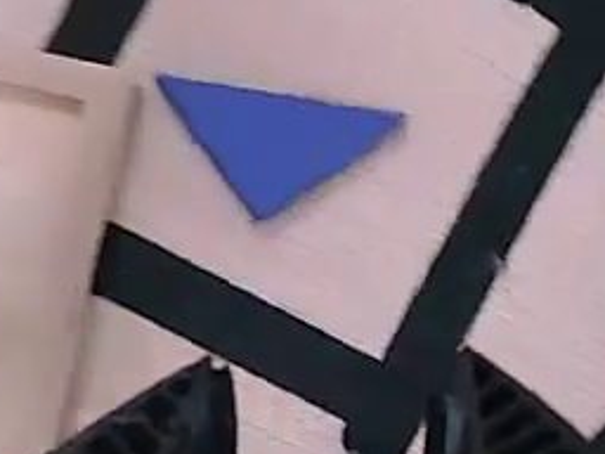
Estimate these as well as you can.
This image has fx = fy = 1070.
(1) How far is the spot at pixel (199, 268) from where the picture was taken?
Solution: 28.4cm
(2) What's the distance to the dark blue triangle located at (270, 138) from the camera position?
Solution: 27.8cm
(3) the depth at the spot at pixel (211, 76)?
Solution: 28.3cm
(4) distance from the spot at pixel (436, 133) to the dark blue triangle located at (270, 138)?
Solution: 4.6cm
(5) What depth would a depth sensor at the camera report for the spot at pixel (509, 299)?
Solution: 29.5cm
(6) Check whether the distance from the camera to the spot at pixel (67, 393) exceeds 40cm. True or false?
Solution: false
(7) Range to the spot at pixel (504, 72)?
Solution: 29.3cm
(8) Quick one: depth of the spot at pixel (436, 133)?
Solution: 29.1cm
